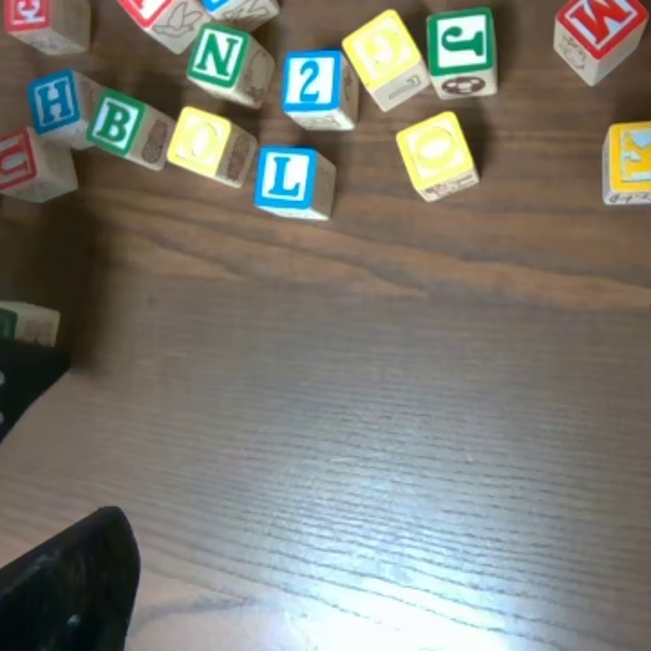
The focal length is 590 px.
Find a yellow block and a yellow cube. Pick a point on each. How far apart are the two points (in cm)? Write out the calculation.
Yellow block: at (198, 143), depth ≈ 29.8 cm
Yellow cube: at (644, 143), depth ≈ 25.2 cm
Difference in the image plane ≈ 21.0 cm
Depth difference = 29.8 − 25.2 = 4.6 cm
Straight-line distance = √(difference in the image plane² + depth difference²) = √(21.0² + 4.6²) = 21.5 cm
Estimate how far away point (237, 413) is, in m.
0.326
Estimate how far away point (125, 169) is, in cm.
34.1
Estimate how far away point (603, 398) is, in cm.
28.5
